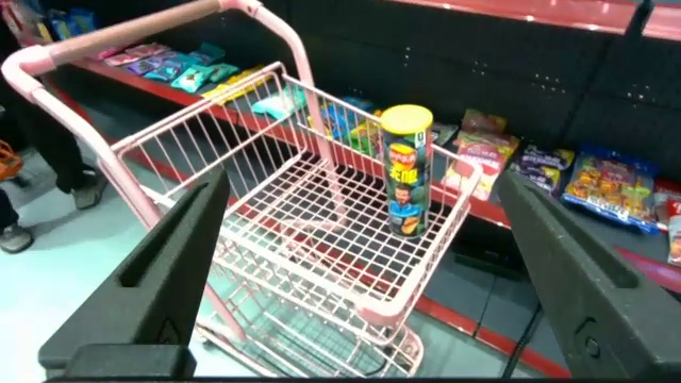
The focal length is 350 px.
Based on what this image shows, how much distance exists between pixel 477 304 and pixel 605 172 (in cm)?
49.4

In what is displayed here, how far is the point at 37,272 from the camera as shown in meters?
1.360

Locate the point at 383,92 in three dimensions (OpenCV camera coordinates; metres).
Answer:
(0.124, -0.332, 1.087)

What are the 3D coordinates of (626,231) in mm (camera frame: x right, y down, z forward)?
(571, 67, 708)

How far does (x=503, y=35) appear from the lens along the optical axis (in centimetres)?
83.0

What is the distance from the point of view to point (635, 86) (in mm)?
764

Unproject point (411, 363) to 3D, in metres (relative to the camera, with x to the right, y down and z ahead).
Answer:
(0.183, 0.450, 0.948)

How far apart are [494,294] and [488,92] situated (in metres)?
0.598

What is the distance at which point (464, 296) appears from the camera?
106.2 cm

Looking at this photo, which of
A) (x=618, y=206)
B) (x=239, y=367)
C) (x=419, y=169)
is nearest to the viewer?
(x=419, y=169)

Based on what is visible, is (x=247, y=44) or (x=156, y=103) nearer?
(x=247, y=44)

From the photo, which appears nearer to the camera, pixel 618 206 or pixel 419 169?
pixel 419 169

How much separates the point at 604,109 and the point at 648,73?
0.099m

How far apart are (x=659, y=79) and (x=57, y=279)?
1.954 meters

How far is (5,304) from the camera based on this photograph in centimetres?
128.3

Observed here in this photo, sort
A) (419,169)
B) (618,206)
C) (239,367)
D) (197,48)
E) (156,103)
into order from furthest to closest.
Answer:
(156,103) > (197,48) > (239,367) > (618,206) > (419,169)

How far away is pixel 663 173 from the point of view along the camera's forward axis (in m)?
0.836

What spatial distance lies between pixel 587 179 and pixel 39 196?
7.143 feet

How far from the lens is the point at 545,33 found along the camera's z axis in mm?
782

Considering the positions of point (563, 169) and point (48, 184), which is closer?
point (563, 169)

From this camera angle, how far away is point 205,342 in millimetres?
1055

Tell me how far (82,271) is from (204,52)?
3.219 feet

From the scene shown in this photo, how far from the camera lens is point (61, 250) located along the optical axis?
142.6 cm
